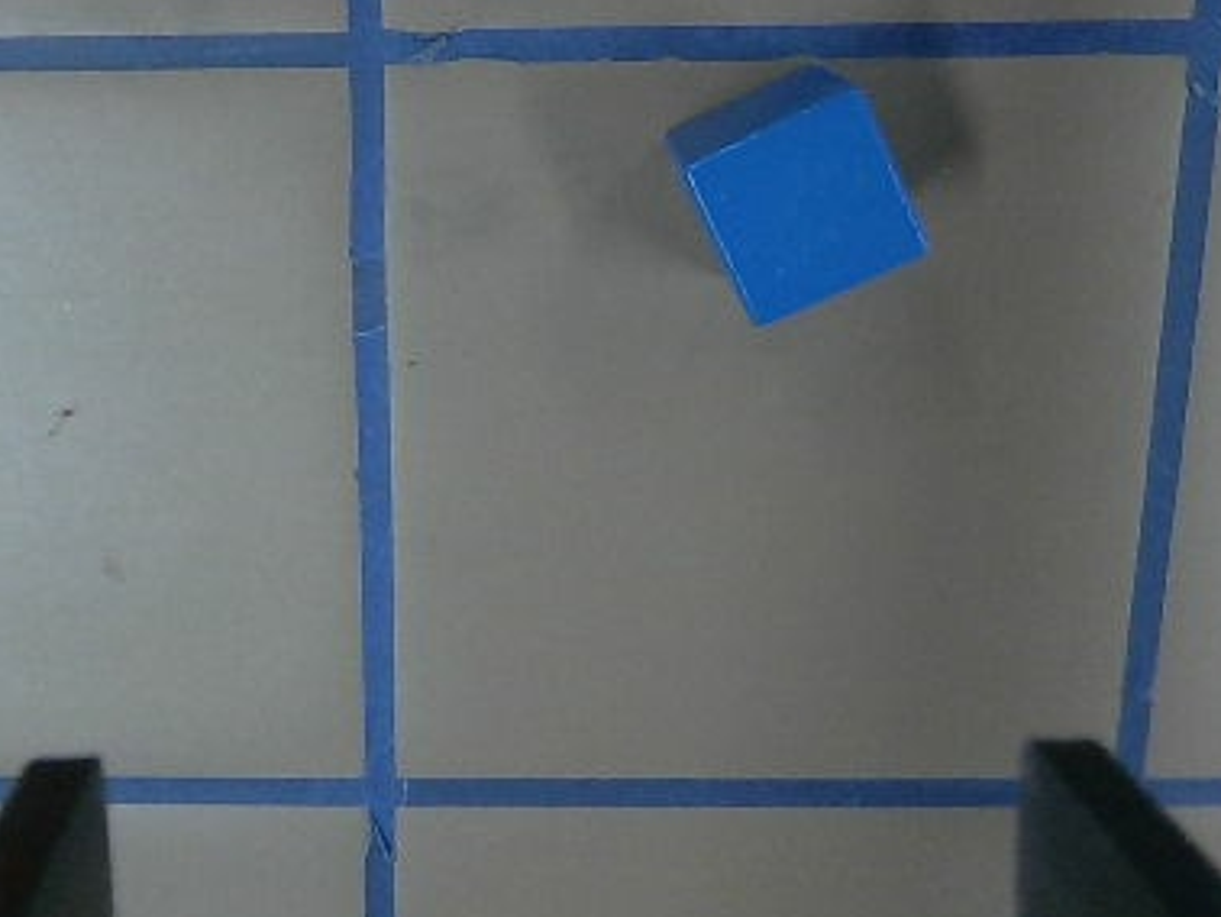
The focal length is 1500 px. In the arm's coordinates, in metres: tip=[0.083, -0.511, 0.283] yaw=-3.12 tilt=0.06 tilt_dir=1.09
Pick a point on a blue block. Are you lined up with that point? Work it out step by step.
Blue block: pixel (793, 175)
Going straight down, the gripper lands at: (513, 277)
Error right in the picture ~ 0.072 m
Error up in the picture ~ 0.035 m
Picture right, in the arm's axes = (cos(yaw), sin(yaw)) = (cos(-3.12), sin(-3.12)) = (-1.000, -0.022)
Picture up, in the arm's axes = (-sin(yaw), cos(yaw)) = (0.022, -1.000)
Move = error right * picture right + error up * picture up = 0.072 * (-1.000, -0.022) + 0.035 * (0.022, -1.000) = (-0.071, -0.037) m
Target = tip + move = (0.083, -0.511) + (-0.071, -0.037) = (0.012, -0.548) m
Distance to move = sqrt((-0.071)**2 + (-0.037)**2) = 0.080 m
Lined up (within 0.02 m)? 0.080 >= 0.02, so no
